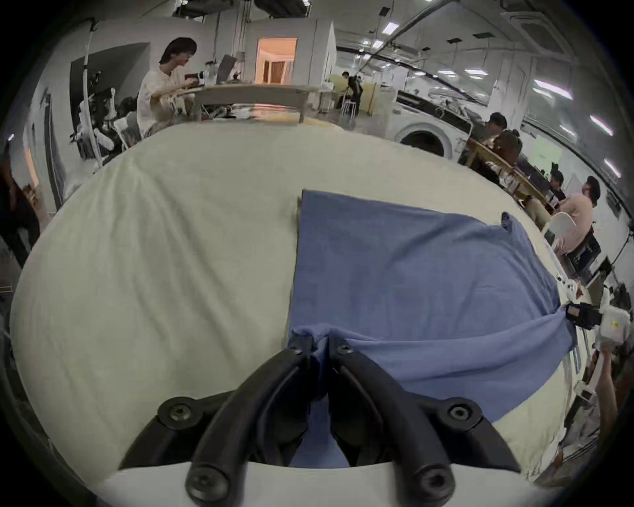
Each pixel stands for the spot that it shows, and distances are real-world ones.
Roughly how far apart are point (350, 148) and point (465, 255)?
0.429 m

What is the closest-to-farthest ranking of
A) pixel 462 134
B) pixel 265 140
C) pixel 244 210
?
pixel 244 210 < pixel 265 140 < pixel 462 134

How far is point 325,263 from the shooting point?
18.0 centimetres

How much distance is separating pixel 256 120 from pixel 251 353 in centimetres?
87.4

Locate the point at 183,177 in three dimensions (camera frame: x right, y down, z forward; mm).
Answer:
(-236, -135, 259)

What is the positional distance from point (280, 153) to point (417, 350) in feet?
1.363

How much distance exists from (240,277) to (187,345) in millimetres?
75

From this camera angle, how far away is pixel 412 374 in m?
0.108

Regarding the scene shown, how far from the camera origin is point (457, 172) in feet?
1.973

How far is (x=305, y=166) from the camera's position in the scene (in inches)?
13.13

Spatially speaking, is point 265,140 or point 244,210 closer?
point 244,210

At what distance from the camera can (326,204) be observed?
0.226 meters

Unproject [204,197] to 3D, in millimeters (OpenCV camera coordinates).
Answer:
(-159, -81, 227)

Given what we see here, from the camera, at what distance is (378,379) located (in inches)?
2.51

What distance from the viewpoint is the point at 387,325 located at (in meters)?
0.135

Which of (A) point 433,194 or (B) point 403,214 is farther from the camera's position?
(A) point 433,194

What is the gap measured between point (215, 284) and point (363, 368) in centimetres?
13.7

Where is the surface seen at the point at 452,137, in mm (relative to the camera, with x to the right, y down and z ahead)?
(877, -756, 853)

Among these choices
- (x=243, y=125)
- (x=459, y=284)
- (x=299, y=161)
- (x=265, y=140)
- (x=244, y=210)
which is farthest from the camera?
(x=243, y=125)

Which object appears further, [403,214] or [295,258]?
[403,214]

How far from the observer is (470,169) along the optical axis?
0.779 metres

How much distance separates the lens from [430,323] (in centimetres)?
13.7

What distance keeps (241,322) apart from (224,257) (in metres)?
0.069
